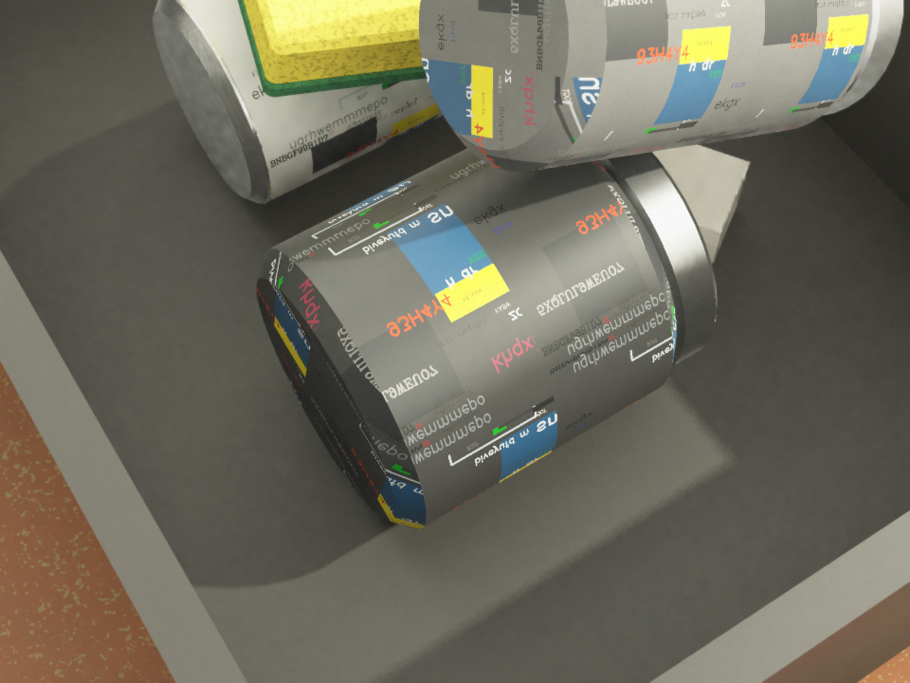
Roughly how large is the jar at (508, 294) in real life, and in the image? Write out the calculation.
Real span ≈ 12.8 cm
Edge pixels: (305, 411), (682, 195)
Apparent span = sqrt((682 - 305)^2 + (411 - 195)^2) = 434 px
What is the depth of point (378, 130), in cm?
45.4
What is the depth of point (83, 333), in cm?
45.4
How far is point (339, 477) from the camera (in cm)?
42.8
